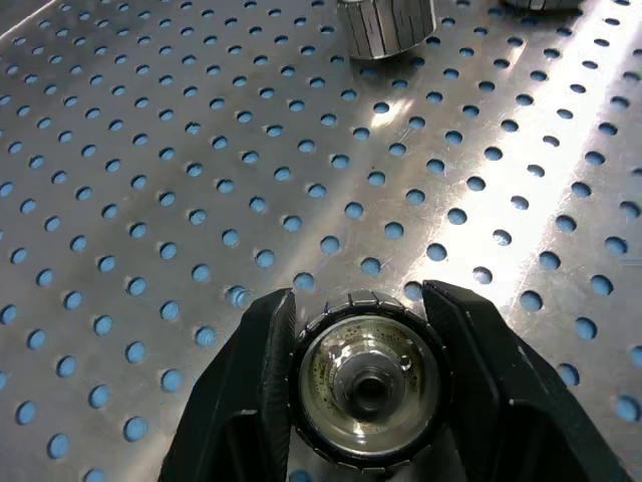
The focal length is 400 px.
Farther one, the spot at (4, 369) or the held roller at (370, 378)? I'd go with the spot at (4, 369).
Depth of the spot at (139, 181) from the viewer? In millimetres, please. Approximately 159 mm.
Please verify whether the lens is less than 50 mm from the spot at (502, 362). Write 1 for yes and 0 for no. 0
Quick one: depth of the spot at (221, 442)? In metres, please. Close to 0.060 m.
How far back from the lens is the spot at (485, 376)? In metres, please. 0.067 m.
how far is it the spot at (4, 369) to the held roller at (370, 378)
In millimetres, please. It's about 122 mm.
